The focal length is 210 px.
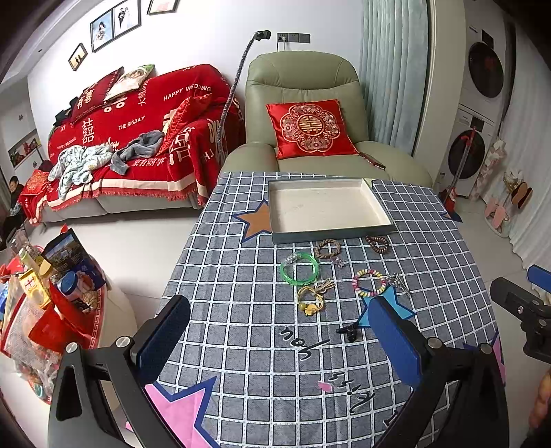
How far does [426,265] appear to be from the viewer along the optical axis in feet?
1.332

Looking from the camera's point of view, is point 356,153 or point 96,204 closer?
point 356,153

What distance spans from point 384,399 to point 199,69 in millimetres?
1902

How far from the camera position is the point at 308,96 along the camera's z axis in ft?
3.489

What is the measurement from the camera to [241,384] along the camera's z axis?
268 mm

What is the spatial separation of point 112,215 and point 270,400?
1888 mm

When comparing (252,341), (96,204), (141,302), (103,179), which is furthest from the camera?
(96,204)

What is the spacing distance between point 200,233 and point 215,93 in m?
1.316

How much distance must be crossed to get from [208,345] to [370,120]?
160.1 cm

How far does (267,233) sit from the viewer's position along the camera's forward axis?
1.606 ft

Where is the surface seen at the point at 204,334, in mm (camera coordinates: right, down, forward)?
(-128, 173, 327)

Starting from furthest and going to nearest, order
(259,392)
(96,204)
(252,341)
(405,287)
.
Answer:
(96,204) → (405,287) → (252,341) → (259,392)

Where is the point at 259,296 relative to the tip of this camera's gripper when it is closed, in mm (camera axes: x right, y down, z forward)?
(-35, 77, 249)

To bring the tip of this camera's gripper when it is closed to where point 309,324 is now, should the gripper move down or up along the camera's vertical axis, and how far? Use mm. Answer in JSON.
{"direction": "down", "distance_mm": 116}

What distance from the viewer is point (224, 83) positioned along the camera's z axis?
128.0 cm

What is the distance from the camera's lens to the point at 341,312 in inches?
13.78

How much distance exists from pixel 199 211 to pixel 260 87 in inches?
36.32

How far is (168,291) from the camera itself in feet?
1.257

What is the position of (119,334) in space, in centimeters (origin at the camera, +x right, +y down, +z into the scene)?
(-60.9, 38.0, 58.3)

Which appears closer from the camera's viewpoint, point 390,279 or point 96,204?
point 390,279

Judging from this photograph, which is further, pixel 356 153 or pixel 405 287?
pixel 356 153

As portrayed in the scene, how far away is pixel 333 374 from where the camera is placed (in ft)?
0.900

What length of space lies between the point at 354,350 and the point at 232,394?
0.208 metres

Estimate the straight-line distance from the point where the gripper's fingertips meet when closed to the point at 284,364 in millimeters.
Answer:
232

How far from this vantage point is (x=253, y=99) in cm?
107.8

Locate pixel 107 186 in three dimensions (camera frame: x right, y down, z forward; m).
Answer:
(-1.119, -0.323, 1.033)

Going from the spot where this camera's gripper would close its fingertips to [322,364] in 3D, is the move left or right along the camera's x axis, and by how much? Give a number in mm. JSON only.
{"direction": "right", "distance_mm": 71}
